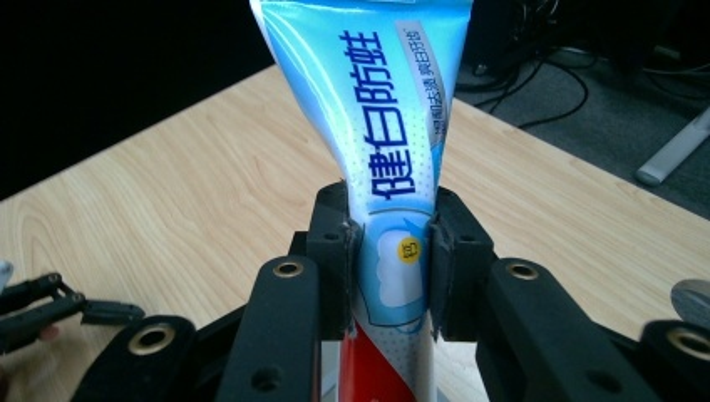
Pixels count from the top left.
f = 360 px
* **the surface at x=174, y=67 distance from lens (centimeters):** 64.7
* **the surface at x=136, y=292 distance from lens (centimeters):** 31.1
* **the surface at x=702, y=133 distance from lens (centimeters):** 123.3
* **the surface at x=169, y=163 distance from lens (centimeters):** 41.2
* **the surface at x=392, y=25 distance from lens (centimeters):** 9.3
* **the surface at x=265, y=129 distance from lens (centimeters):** 43.6
